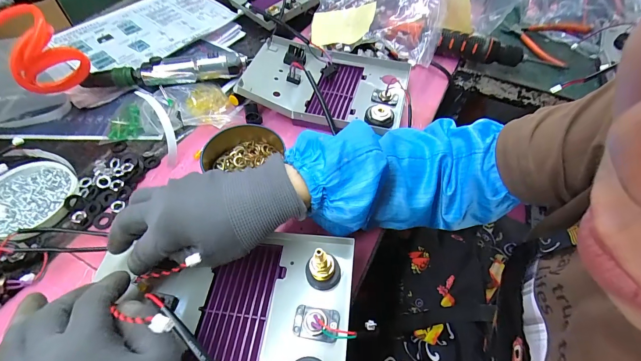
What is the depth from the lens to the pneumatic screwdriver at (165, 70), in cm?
46.4
